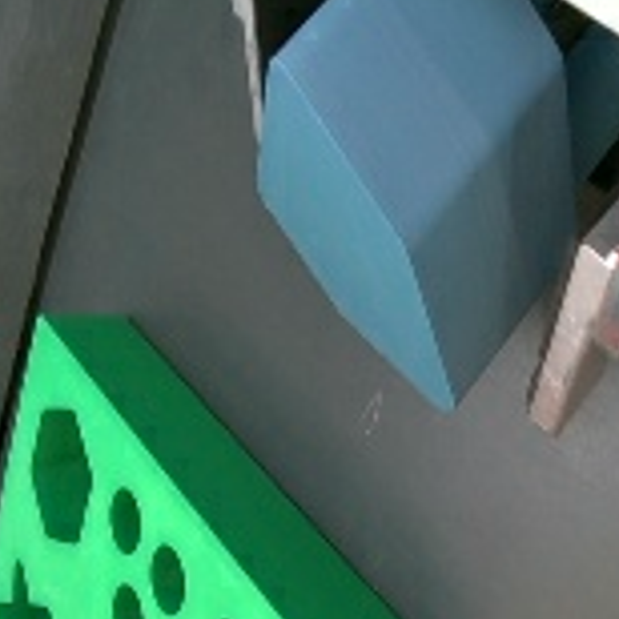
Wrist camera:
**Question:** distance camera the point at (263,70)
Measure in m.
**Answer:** The camera is 0.16 metres from the point at (263,70).

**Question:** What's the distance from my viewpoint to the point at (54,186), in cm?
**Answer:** It's roughly 39 centimetres from the lens.

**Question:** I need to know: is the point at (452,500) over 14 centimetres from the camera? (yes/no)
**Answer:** yes

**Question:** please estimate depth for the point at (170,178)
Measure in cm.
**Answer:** About 34 centimetres from the camera.

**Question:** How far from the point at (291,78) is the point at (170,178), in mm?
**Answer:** I'd say 247 millimetres.

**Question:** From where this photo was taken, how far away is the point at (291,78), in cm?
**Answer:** Close to 10 centimetres.

